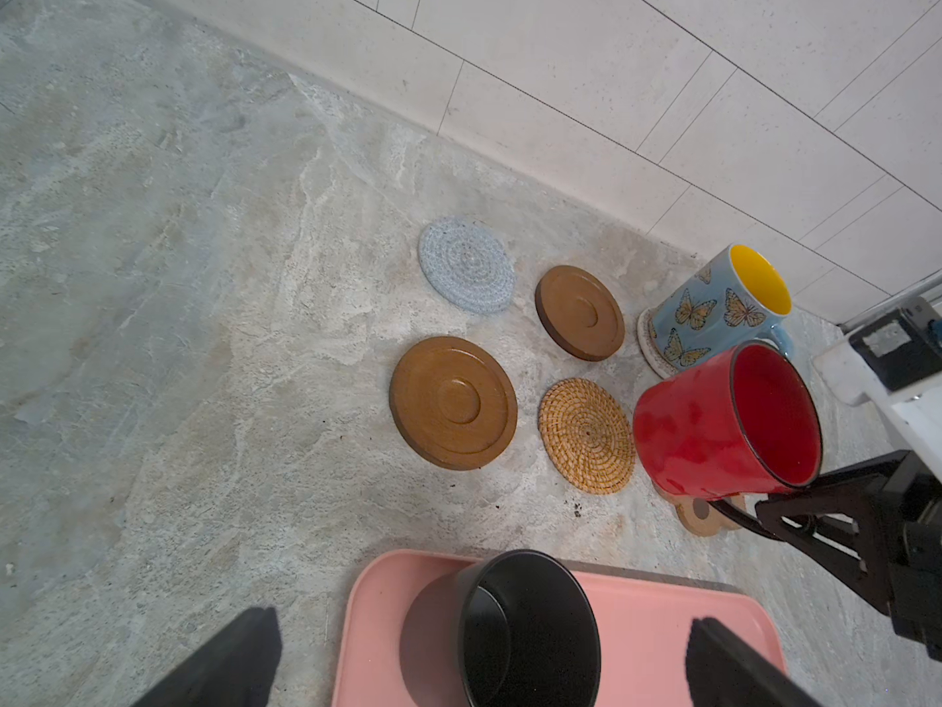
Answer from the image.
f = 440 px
[request] How far left/right must the TCP travel to sit in line with the red cup seen at [727, 434]? In meters, please.
[reply] right 0.151
[request] Does reaching the black cup seen at [499, 641] mean moving the hand left or right?
[reply] right
[request] How far ahead of the fingertips, along the gripper's axis, is the red cup seen at [727, 434]? In meters, please. Number only.
[reply] 0.163
[request] how much further forward from the gripper tips to the black cup seen at [499, 641]
In meters, please. Number only.
[reply] 0.133
[request] Self-check: in my camera frame, up or down to aim at the black cup seen at [499, 641]?
[reply] down
